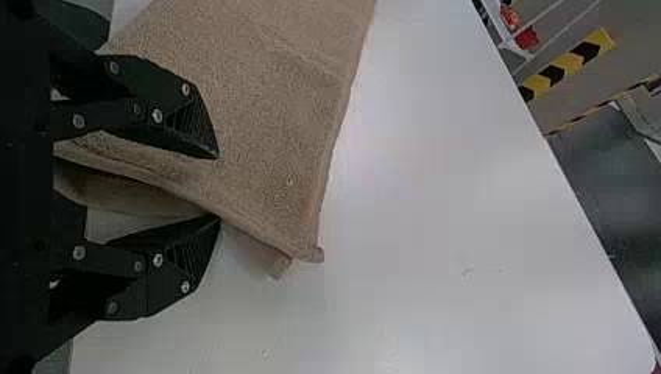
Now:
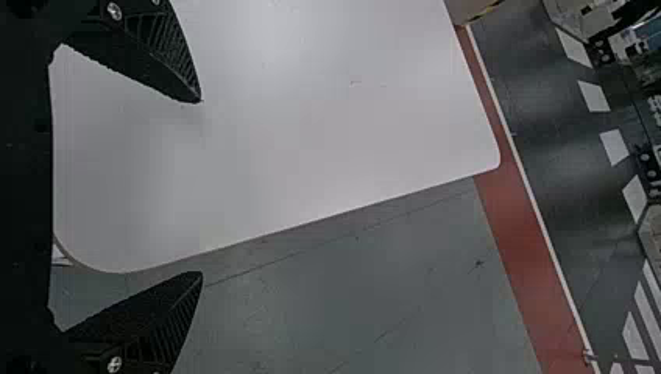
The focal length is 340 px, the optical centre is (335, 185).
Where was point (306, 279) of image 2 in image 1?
out of view
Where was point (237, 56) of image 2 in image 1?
[335, 262]
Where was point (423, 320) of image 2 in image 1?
out of view
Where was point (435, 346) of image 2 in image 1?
out of view
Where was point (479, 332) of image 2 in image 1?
out of view
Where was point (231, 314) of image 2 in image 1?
out of view
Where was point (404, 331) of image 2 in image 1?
out of view
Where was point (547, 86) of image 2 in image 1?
[646, 201]
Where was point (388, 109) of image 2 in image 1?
[509, 303]
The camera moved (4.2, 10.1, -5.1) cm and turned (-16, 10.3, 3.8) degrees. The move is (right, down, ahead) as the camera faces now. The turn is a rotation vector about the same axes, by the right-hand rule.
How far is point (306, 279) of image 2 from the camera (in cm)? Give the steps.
Same point in image 1: out of view, so can't triangulate
Depth ≈ 122.8 cm
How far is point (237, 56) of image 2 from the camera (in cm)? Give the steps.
Same point in image 1: (335, 262)
Lens distortion: small
Without the rotation = (335, 262) rotated by (16, -10.3, -3.8) degrees = (276, 168)
Disparity in y = 168 − 56 = 112 px
Pixels from centre = 168 − 185 = -17 px
Depth = (focal length × move down − pixels from centre × move ahead) / disparity = (340 × 10.1 − (-17) × (-5.1)) / 112 = (3434 − 86.7) / 112 = 3347.3 / 112 = 29.9 cm
